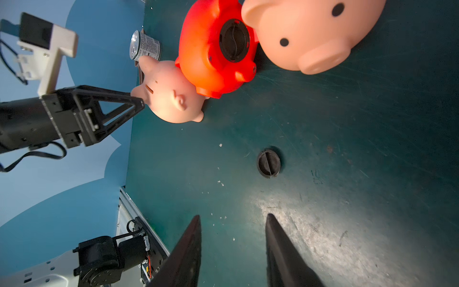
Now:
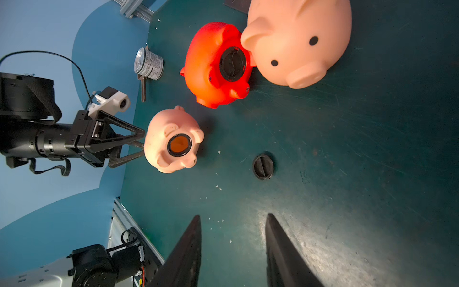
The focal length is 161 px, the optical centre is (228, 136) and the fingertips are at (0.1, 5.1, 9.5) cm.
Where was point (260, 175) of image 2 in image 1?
[265, 173]
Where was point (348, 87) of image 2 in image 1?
[375, 71]
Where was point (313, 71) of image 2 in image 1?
[334, 51]
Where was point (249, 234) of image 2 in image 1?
[253, 233]
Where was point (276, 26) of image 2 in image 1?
out of view
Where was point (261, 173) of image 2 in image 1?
[266, 170]
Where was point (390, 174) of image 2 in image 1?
[424, 179]
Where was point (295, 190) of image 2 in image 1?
[305, 191]
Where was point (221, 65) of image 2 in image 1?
[221, 42]
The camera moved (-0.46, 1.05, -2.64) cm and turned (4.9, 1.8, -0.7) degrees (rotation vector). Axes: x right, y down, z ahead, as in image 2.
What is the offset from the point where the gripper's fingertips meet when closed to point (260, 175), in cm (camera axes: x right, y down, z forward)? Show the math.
Same point in image 1: (265, 173)
Lens distortion: small
Without the rotation = (265, 173) rotated by (-4.9, -1.8, 0.7) degrees = (260, 188)
Disparity in y = 188 − 175 = 13 px
Pixels from centre = 188 − 136 = 52 px
Depth = (focal length × move down − pixels from centre × move ahead) / disparity = (161 × 1.05 − 52 × (-2.64)) / 13 = (169.05 − (-137.28)) / 13 = 306.33 / 13 = 23.6 cm
Right of the camera ≈ 4.6 cm
Down from the camera ≈ 5.4 cm
Offset = (right, down, depth) − fingertips = (4.6, 5.4, 23.6) − (0.1, 5.1, 9.5) = (4.5, 0.3, 14.1) cm
Is that point where the fingertips would close? no
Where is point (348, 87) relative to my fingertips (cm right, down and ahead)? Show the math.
Same point in image 1: (375, 71)
Lens distortion: small
Without the rotation = (375, 71) rotated by (-4.9, -1.8, 0.7) degrees = (363, 90)
Disparity in x = 363 − 348 = 15 px
Pixels from centre = 363 − 228 = 135 px
Depth = (focal length × move right − pixels from centre × move ahead) / disparity = (161 × (-0.46) − 135 × (-2.64)) / 15 = (-74.06 − (-356.4)) / 15 = 282.34 / 15 = 18.8 cm
Right of the camera ≈ 14.0 cm
Down from the camera ≈ -5.3 cm
Offset = (right, down, depth) − fingertips = (14.0, -5.3, 18.8) − (0.1, 5.1, 9.5) = (13.9, -10.4, 9.3) cm
Is that point where the fingertips would close? no
